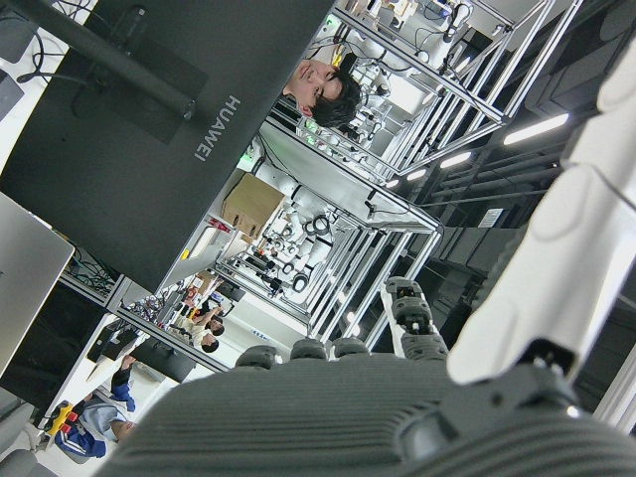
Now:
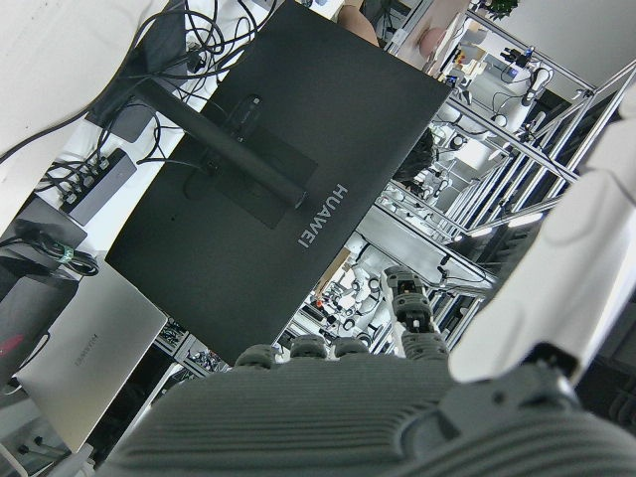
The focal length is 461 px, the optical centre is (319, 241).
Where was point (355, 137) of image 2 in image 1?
[244, 47]
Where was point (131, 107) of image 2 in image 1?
[6, 21]
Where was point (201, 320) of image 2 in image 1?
[101, 241]
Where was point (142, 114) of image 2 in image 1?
[21, 30]
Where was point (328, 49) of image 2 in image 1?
out of view
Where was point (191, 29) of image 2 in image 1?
out of view
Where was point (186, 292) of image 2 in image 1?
[85, 214]
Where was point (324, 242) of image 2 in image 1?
[221, 156]
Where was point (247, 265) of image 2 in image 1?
[145, 182]
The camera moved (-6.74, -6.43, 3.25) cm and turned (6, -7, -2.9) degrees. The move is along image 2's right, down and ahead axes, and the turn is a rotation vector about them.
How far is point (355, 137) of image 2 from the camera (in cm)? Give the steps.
Same point in image 1: (244, 47)
Lens distortion: small
Corrected for the turn = (244, 47) rotated by (-6, 7, 2.9) degrees = (311, 101)
Disparity in x = 311 - 355 = -44 px
Pixels from centre = 311 - 319 = -8 px
Depth = (focal length * move right - pixels from centre * move ahead) / disparity = (461 * (-6.74) - (-8) * 3.25) / (-44) = (-3107.14 - (-26)) / (-44) = -3081.14 / (-44) = 70.0 cm
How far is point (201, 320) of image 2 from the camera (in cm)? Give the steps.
Same point in image 1: (101, 241)
Lens distortion: small
Corrected for the turn = (101, 241) rotated by (-6, 7, 2.9) degrees = (165, 279)
Disparity in y = 279 - 320 = -41 px
Pixels from centre = 279 - 241 = 38 px
Depth = (focal length * move down - pixels from centre * move ahead) / disparity = (461 * (-6.43) - 38 * 3.25) / (-41) = (-2964.23 - 123.5) / (-41) = -3087.73 / (-41) = 75.3 cm
